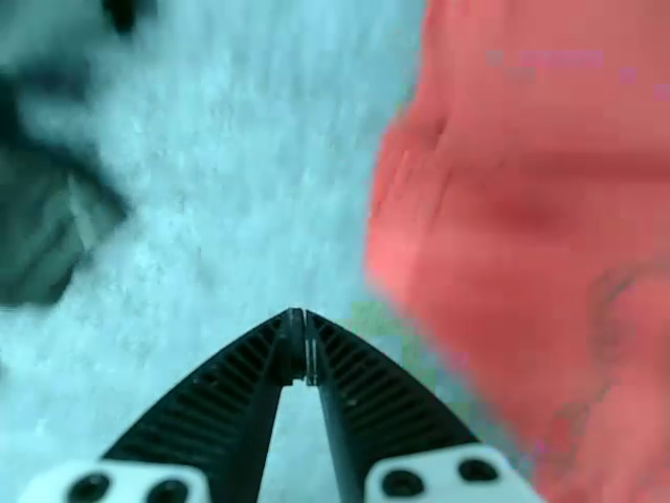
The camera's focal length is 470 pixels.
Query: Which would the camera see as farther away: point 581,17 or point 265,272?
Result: point 265,272
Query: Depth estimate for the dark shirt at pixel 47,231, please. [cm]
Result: 16.7
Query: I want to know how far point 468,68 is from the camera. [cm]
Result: 14.6
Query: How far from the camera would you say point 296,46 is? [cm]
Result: 14.6
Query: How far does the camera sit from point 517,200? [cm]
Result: 16.6
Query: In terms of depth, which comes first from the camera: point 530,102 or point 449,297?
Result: point 530,102
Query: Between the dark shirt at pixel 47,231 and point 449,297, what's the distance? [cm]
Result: 14.8
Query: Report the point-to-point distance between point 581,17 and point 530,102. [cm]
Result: 2.6
